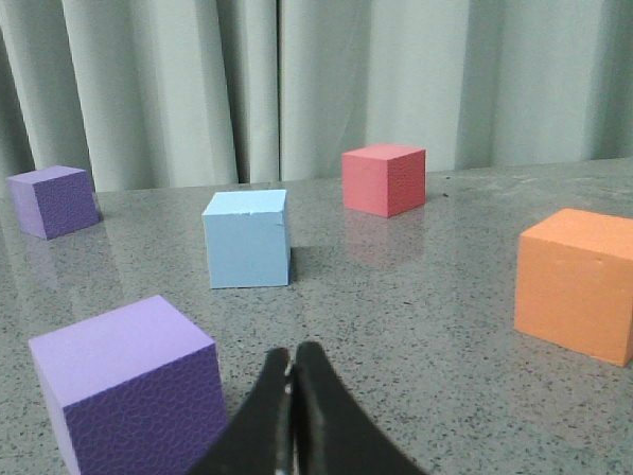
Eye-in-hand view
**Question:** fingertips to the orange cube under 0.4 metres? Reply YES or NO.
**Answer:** YES

